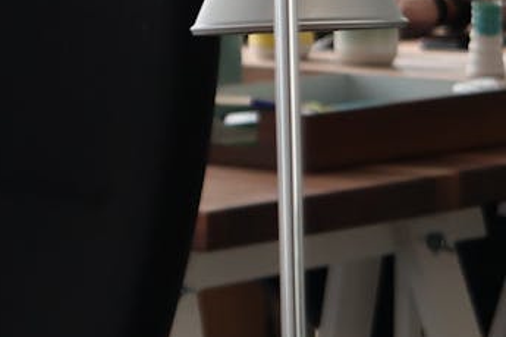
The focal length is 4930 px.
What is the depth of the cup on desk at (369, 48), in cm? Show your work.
Edge pixels: (332, 47), (399, 47)
True size ≈ 8.2 cm
Apparent size = 399 − 332 = 67 px
Depth = focal length × true size ÷ apparent size = 4930 × 8.2 ÷ 67 = 603.4 cm
